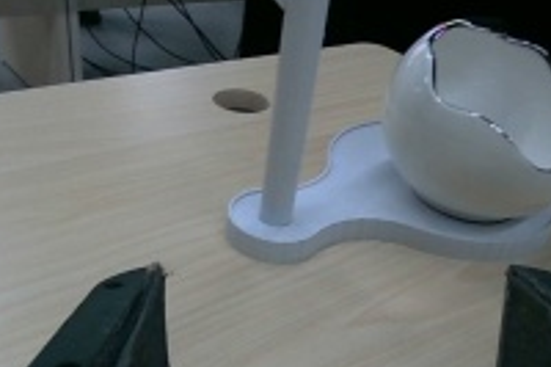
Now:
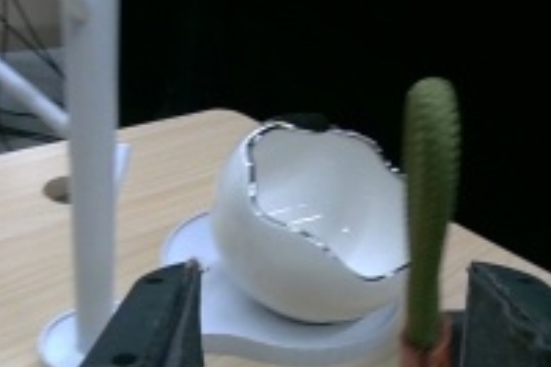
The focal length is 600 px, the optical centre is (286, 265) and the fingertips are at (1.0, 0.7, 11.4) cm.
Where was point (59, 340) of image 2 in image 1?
[244, 212]
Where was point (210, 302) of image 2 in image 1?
[376, 195]
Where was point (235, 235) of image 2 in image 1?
[409, 130]
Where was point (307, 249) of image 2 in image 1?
[485, 136]
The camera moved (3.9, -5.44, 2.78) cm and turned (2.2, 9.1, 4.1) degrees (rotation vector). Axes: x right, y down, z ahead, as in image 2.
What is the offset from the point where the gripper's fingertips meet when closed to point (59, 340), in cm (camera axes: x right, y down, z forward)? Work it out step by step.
Match in image 1: (244, 212)
Lens distortion: small
Corrected for the turn = (244, 212) rotated by (-2.2, -9.1, -4.1) degrees = (144, 241)
Shift in y = 241 - 340 = -99 px
Pixels from centre = 241 - 265 = -24 px
Depth = (focal length × move down - pixels from centre × move ahead) / shift = (600 × (-5.44) - (-24) × 2.78) / (-99) = (-3264 - (-66.72)) / (-99) = -3197.28 / (-99) = 32.3 cm
Right of the camera = (x - centre x) × depth / focal length = (59 - 286) × 32.3 / 600 = -12.2 cm
Down from the camera = (y - centre y) × depth / focal length = (340 - 265) × 32.3 / 600 = 4.0 cm
Offset = (right, down, depth) - fingertips = (-12.2, 4.0, 32.3) - (1.0, 0.7, 11.4) = (-13.2, 3.3, 20.9) cm
Would the fingertips close on that exact spot? no
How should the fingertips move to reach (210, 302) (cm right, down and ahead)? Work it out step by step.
Match in image 1: (376, 195)
Lens distortion: small
Corrected for the turn = (376, 195) rotated by (-2.2, -9.1, -4.1) degrees = (276, 216)
Shift in y = 216 - 302 = -86 px
Pixels from centre = 216 - 265 = -49 px
Depth = (focal length × move down - pixels from centre × move ahead) / shift = (600 × (-5.44) - (-49) × 2.78) / (-86) = (-3264 - (-136.22)) / (-86) = -3127.78 / (-86) = 36.4 cm
Right of the camera = (x - centre x) × depth / focal length = (210 - 286) × 36.4 / 600 = -4.6 cm
Down from the camera = (y - centre y) × depth / focal length = (302 - 265) × 36.4 / 600 = 2.2 cm
Offset = (right, down, depth) - fingertips = (-4.6, 2.2, 36.4) - (1.0, 0.7, 11.4) = (-5.6, 1.5, 25.0) cm
Would the fingertips close on that exact spot? no
